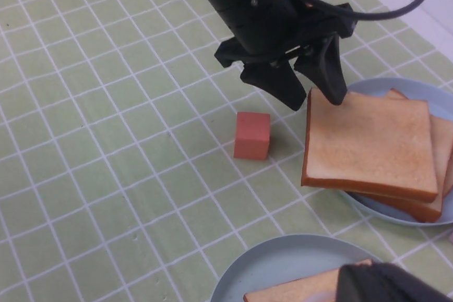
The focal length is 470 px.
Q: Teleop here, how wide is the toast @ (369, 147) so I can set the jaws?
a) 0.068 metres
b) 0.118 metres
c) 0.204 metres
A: b
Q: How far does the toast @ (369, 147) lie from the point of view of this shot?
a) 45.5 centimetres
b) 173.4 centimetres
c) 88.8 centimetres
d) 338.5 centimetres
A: a
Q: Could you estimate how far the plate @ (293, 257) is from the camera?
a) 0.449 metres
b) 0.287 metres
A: a
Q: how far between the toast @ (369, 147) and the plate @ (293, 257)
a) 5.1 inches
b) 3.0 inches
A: a
